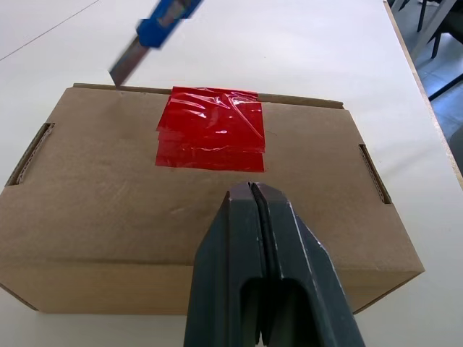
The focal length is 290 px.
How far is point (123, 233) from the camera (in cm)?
9.7
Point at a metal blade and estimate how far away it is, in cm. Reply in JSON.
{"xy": [124, 66], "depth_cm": 15.4}
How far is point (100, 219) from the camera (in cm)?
10.0
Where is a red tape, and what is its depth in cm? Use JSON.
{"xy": [212, 129], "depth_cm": 13.7}
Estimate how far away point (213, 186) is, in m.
0.116
